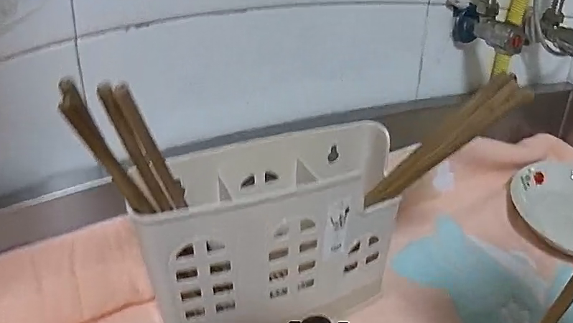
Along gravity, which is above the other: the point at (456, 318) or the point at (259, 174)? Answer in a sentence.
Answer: It's the point at (259, 174).
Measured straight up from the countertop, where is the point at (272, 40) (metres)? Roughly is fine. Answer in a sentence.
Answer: Its height is 0.19 metres.
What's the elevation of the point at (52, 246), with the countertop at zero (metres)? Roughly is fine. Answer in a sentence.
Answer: Its height is 0.08 metres.
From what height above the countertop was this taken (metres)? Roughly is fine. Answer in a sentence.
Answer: It's 0.28 metres up.
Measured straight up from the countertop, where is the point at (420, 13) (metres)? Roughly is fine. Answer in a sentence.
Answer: Its height is 0.21 metres.
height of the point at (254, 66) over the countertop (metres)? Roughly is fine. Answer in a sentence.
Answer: Its height is 0.17 metres.
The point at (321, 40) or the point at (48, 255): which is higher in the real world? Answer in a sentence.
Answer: The point at (321, 40) is higher.
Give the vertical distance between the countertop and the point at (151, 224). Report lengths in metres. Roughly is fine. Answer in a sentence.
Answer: Its height is 0.14 metres.
